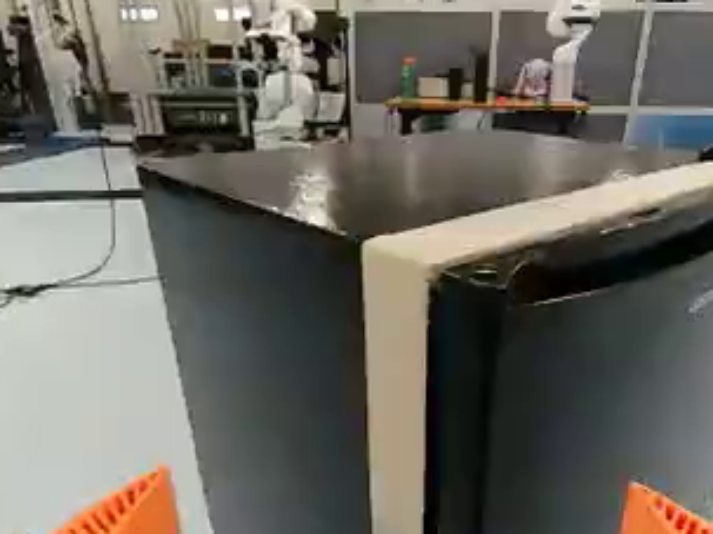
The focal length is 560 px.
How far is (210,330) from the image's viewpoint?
0.489m

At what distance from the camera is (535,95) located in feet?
10.891

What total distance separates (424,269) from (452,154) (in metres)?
0.335

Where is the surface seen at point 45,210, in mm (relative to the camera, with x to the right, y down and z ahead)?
(-2092, -348, 4132)

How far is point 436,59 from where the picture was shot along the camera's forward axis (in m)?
3.460

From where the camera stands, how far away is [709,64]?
3412 mm

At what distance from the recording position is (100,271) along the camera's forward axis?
2.865m

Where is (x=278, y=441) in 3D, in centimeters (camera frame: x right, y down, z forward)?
(-6.1, 13.9, 43.6)

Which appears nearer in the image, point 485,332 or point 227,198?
point 485,332

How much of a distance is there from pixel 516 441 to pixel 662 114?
3.867m

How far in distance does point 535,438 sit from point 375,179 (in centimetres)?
24.2

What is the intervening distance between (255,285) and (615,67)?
3695 mm

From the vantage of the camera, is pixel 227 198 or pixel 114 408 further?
pixel 114 408

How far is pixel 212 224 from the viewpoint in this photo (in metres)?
0.430

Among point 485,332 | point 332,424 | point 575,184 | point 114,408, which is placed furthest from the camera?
point 114,408

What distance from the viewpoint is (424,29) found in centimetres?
341.7

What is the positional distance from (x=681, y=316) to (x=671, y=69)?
146.84 inches

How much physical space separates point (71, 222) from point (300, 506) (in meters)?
3.830

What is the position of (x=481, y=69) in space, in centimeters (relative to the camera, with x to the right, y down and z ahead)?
(67.7, -102.8, 316.2)

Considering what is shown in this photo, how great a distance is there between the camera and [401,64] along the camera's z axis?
3481 mm

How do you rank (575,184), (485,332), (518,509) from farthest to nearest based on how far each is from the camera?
(575,184)
(518,509)
(485,332)

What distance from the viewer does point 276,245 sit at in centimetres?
36.4

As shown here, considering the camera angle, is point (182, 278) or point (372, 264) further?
point (182, 278)
